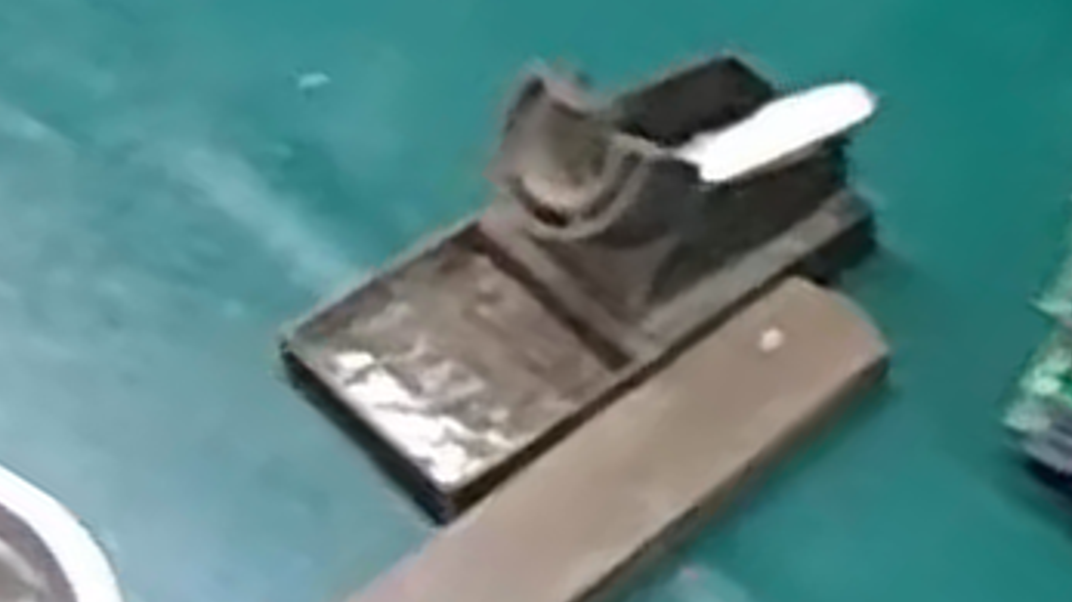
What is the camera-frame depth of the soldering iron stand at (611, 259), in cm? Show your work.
Opposite edges: (334, 414), (860, 89)
Physical size across the line of sight ~ 15.7 cm
Size in pixels = sqrt((860 - 334)**2 + (414 - 89)**2) = 618 px
Focal length ~ 2460 px
Depth = focal length * physical size / size in pixels = 2460 * 15.7 / 618 = 62.5 cm
